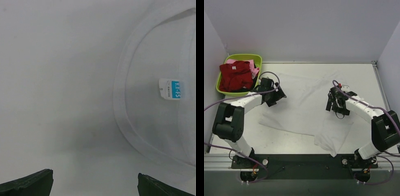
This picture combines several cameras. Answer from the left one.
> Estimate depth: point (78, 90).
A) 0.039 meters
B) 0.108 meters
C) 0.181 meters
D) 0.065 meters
C
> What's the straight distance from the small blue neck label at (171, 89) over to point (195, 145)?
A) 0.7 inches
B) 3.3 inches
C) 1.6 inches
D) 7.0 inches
B
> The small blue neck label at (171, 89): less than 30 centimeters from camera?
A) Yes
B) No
A
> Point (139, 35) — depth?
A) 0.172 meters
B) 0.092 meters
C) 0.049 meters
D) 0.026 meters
A
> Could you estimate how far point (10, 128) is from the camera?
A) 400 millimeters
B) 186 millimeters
B
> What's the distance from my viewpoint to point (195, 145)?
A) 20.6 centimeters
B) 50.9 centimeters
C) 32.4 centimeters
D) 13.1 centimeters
A
